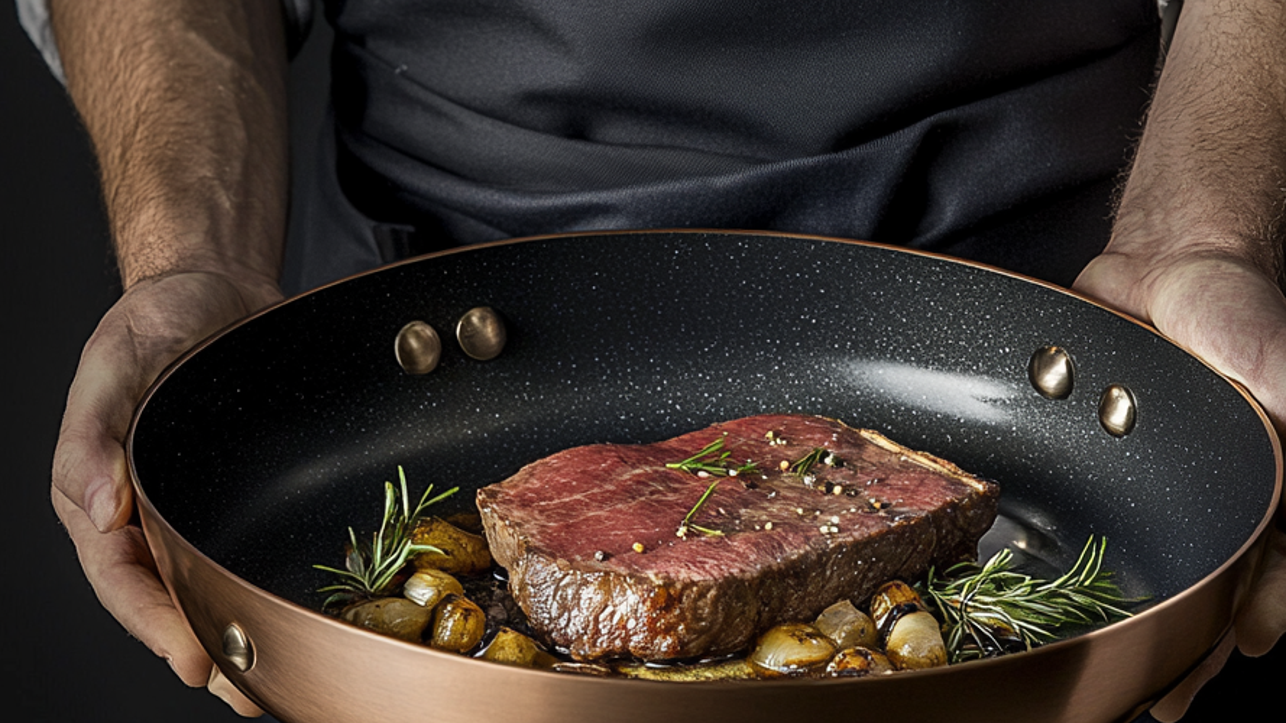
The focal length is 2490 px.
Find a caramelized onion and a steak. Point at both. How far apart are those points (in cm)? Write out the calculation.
Caramelized onion: pixel (791, 651), depth ≈ 70.9 cm
Steak: pixel (721, 531), depth ≈ 74.6 cm
Offset across the image ≈ 3.6 cm
Depth offset = 74.6 − 70.9 = 3.7 cm
Straight-line distance = √(offset across the image² + depth offset²) = √(3.6² + 3.7²) = 5.2 cm
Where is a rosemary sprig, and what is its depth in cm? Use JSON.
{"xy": [1022, 602], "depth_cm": 71.0}
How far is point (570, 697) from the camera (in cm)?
57.3
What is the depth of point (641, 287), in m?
0.817
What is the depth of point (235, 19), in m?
0.877
